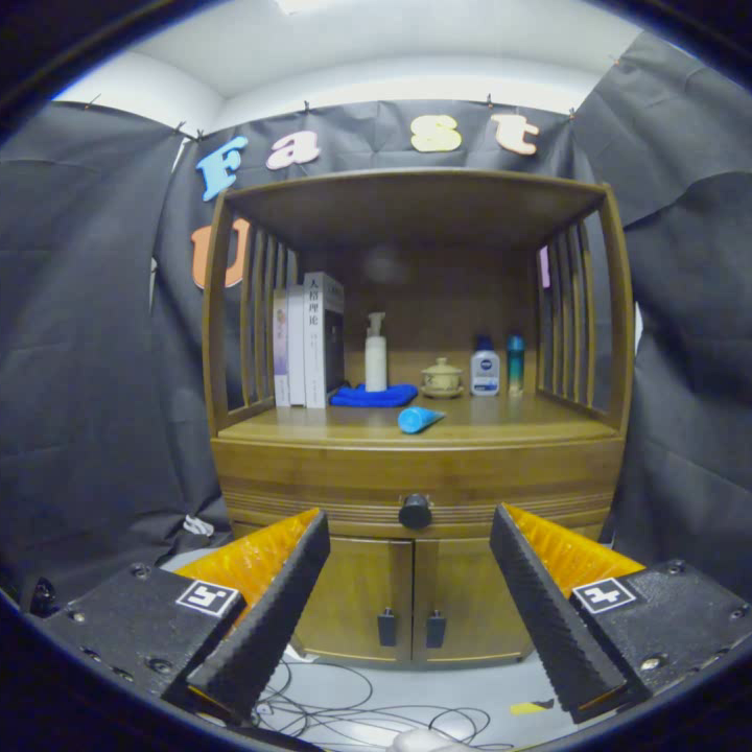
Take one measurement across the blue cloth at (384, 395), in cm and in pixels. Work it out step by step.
Real size ≈ 15.3 cm
Edges: (333, 395), (416, 395)
Size in the image = 416 - 333 = 83 px
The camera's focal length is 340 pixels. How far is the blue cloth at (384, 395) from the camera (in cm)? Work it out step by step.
Depth = focal length · real size / size in the image = 340 · 15.3 / 83 = 62.7 cm
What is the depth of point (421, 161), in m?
0.942
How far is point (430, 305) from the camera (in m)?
0.716
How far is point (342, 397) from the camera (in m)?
0.604
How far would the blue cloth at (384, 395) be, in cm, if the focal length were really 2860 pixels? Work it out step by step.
Depth = focal length · real size / size in the image = 2860 · 15.3 / 83 = 527.2 cm
